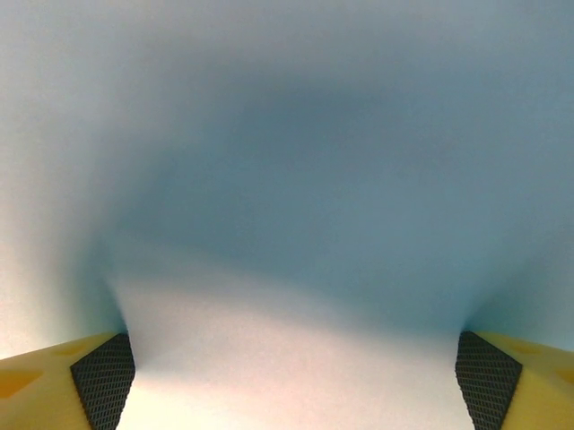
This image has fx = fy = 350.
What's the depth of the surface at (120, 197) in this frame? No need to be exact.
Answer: 3in
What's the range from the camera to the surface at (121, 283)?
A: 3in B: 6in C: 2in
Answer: A
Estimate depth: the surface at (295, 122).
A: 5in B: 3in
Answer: B
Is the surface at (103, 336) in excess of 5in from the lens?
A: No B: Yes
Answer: A
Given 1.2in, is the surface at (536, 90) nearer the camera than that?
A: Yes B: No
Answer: B
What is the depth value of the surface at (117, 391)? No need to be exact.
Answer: 3in
